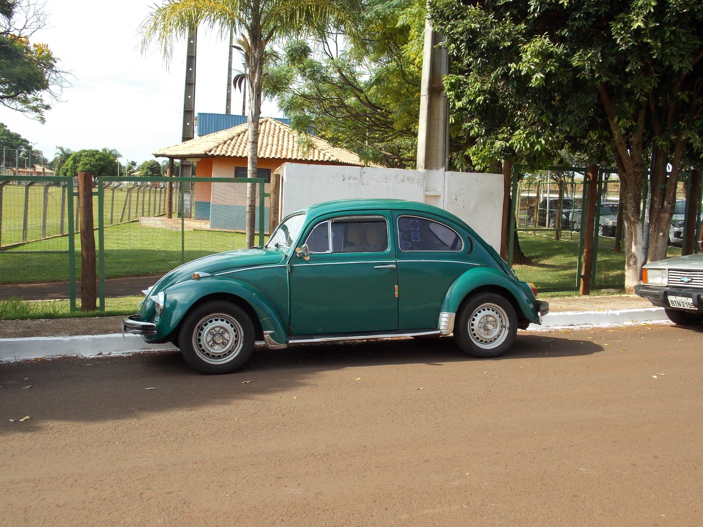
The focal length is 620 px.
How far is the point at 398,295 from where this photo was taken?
6.45m

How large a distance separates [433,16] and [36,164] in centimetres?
6297

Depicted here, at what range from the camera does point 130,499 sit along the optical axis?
138 inches

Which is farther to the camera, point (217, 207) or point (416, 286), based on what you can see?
point (217, 207)

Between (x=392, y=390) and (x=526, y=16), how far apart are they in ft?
23.6

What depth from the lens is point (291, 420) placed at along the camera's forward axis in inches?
189

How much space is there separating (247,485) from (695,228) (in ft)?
37.7

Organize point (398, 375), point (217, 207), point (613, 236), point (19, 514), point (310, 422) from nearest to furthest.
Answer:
point (19, 514)
point (310, 422)
point (398, 375)
point (217, 207)
point (613, 236)

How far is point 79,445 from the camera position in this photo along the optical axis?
4.28 metres

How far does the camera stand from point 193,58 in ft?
79.9

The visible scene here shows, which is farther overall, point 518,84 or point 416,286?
point 518,84

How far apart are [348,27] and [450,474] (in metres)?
10.1

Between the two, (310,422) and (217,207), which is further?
(217,207)

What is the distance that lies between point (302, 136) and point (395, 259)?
51.1 feet

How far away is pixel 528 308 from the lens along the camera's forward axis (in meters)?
6.80

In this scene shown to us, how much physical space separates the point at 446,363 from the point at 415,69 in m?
9.88

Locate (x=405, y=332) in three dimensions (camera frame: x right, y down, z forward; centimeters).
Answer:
(57, 73, 654)

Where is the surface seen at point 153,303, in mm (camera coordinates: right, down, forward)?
(-1932, 388, 6059)

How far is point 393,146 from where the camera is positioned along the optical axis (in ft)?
68.1

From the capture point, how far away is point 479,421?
4.77 metres

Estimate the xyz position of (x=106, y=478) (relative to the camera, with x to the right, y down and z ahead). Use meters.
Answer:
(-1.49, 1.31, 3.77)

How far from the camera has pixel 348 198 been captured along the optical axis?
976 centimetres

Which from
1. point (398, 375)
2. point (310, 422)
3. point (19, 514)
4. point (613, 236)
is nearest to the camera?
point (19, 514)
